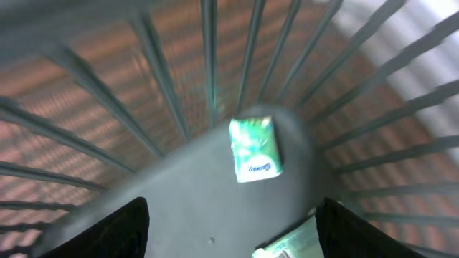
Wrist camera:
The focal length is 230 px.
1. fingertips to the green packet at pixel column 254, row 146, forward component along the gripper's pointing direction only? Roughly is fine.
Around 18 cm forward.
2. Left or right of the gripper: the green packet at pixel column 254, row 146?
Right, as far as I can tell.
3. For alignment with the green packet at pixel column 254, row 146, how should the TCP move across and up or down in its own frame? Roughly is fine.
You'd move 3 cm right and 7 cm down.
